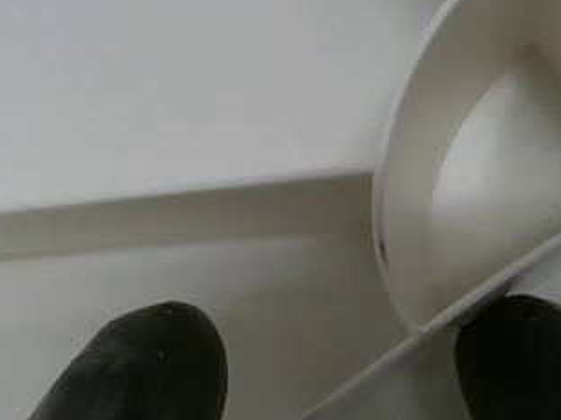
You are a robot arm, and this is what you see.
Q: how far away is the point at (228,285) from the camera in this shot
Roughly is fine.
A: 12 cm.
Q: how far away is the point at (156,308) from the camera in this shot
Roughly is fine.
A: 10 cm.
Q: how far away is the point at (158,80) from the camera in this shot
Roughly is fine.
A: 13 cm.
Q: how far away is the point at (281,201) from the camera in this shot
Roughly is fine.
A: 11 cm.
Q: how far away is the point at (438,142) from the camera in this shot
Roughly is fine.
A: 11 cm.
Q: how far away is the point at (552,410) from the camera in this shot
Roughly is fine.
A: 7 cm.
